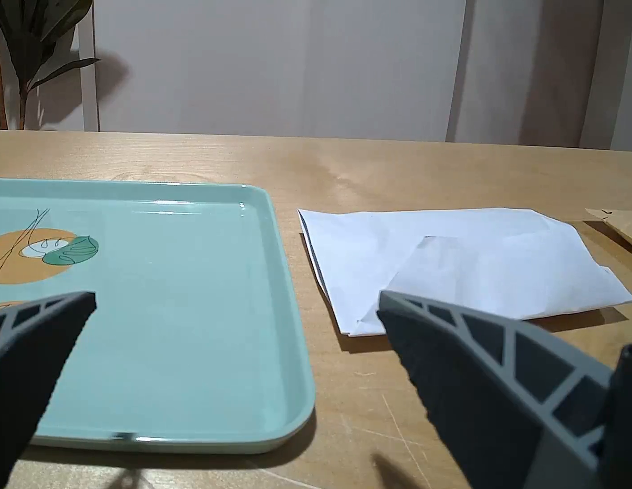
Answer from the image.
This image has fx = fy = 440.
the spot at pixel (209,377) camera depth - 0.189 metres.
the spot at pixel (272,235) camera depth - 0.289 metres.
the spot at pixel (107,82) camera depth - 1.445 metres.
